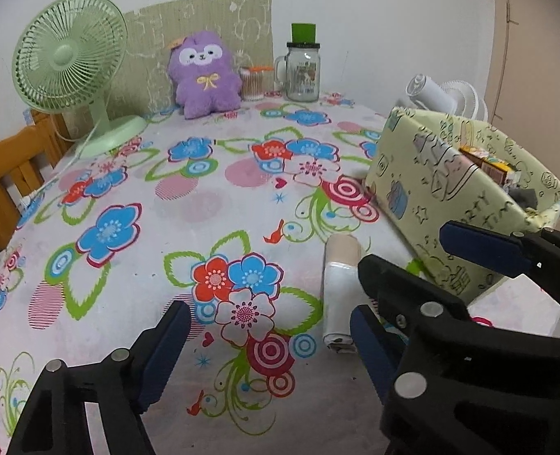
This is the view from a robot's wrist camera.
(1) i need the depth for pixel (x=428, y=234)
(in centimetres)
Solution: approx. 17.8cm
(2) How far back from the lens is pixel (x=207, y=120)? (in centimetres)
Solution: approx. 44.7cm
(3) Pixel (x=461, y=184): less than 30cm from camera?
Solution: yes
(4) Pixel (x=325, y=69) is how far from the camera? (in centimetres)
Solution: approx. 61.8cm
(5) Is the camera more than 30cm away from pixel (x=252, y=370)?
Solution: no
